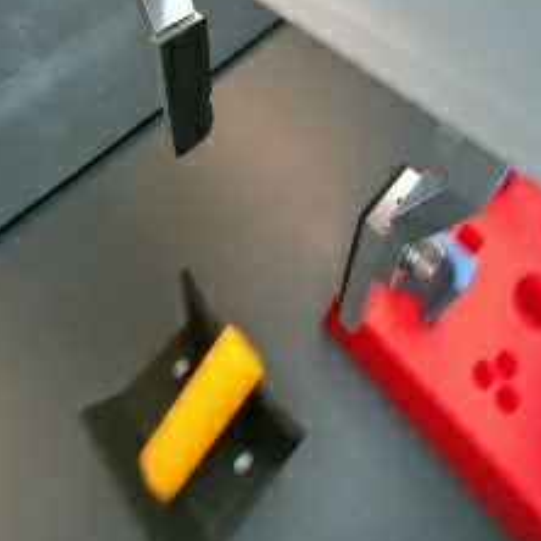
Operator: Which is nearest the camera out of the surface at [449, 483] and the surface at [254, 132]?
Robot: The surface at [449, 483].
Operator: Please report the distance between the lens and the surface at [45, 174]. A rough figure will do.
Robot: 14 inches.
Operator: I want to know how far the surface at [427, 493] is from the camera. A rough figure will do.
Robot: 12 inches.
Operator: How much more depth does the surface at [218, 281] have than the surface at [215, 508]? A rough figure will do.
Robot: 3 inches.
